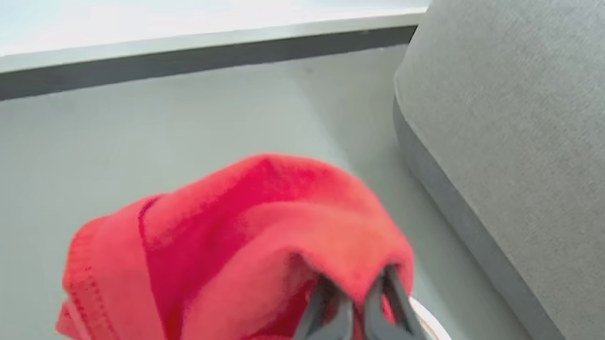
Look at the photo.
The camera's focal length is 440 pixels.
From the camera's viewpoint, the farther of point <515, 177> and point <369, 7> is point <369, 7>.
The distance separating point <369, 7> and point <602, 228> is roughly 52.0 centimeters.
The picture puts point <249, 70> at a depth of 70.5 centimeters.
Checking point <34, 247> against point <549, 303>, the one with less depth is point <549, 303>.
